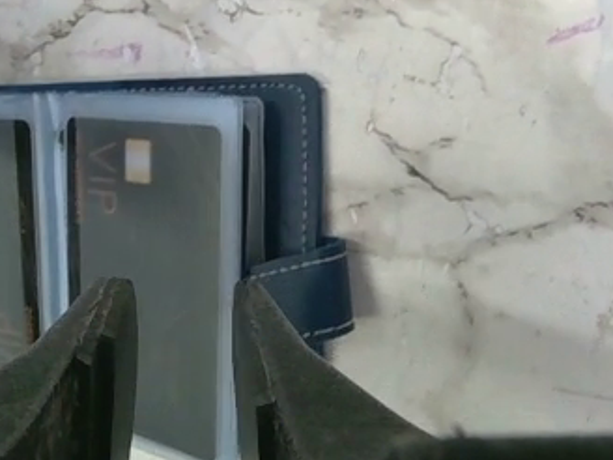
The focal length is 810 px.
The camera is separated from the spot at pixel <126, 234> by 21 centimetres.
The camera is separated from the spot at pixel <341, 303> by 20 centimetres.
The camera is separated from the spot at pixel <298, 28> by 20 centimetres.
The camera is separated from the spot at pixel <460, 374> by 20 centimetres.
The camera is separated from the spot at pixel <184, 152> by 20 centimetres.
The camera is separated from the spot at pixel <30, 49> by 23 centimetres.
